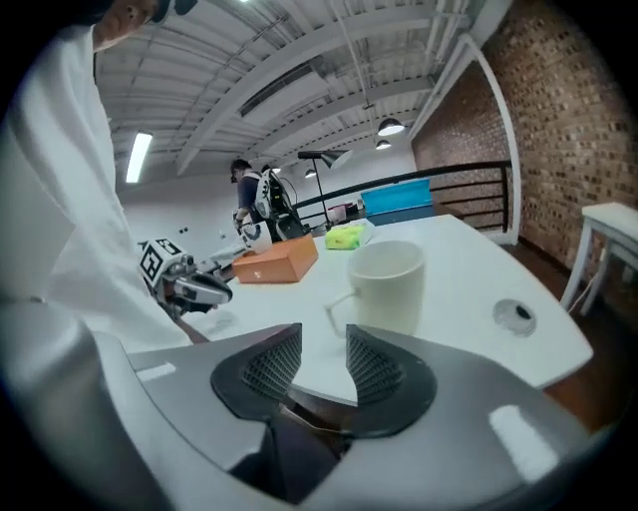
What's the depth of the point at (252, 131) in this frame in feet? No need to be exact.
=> 9 ft
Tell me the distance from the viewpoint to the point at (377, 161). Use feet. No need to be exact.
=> 15 ft
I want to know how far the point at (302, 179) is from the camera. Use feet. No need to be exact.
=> 18 ft
